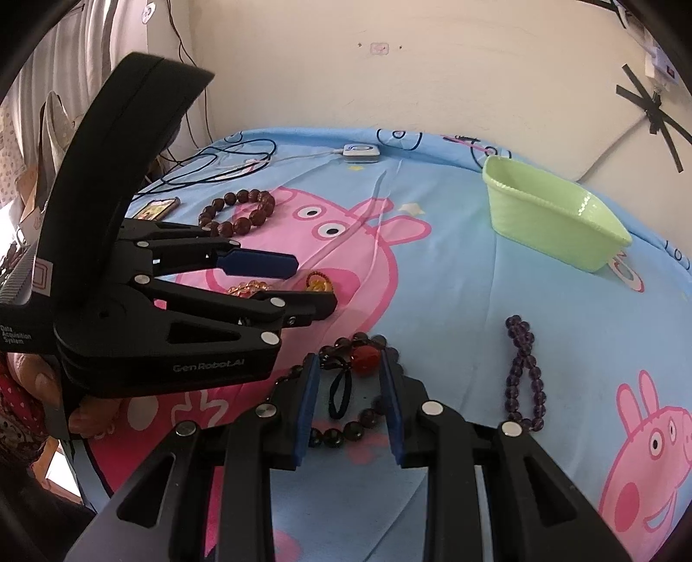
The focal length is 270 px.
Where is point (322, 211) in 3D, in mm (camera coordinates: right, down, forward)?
(-26, -85, 260)

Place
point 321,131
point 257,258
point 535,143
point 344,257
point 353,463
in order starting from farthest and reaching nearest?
point 321,131, point 535,143, point 344,257, point 257,258, point 353,463

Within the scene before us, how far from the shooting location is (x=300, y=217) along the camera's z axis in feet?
0.834

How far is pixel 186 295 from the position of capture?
0.089m

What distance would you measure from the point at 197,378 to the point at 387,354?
79 mm

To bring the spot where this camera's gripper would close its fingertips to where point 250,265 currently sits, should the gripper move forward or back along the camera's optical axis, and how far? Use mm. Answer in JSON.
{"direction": "forward", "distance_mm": 35}

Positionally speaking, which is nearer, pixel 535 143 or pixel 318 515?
pixel 318 515

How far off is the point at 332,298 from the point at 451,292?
0.269 feet

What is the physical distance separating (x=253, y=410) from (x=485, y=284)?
0.173 metres

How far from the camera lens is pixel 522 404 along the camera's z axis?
11.0 cm

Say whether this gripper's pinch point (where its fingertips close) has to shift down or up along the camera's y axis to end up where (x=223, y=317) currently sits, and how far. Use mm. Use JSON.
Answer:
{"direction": "up", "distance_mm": 27}

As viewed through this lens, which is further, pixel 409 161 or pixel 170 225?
pixel 409 161

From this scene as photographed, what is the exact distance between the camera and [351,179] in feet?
1.065

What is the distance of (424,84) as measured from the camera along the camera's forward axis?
1.083ft

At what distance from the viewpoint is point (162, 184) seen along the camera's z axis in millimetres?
400

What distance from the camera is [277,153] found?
454 millimetres

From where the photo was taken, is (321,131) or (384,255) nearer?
(384,255)

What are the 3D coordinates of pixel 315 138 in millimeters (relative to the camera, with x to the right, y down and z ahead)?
(-66, -314, 465)

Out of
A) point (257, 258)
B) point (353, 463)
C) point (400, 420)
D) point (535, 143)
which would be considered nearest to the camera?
point (400, 420)

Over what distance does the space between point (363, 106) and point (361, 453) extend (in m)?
0.524

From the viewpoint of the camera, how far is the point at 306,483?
0.094m

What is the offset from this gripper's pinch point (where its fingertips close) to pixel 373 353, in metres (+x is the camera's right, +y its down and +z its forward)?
(0.012, -0.007, 0.001)

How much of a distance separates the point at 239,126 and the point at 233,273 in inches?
24.71

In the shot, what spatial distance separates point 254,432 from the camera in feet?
0.209

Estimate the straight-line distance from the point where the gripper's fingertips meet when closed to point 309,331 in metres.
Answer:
0.038

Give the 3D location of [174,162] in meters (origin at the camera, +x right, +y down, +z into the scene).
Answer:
(-0.500, -0.383, 0.575)

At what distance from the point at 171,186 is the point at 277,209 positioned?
29.7 cm
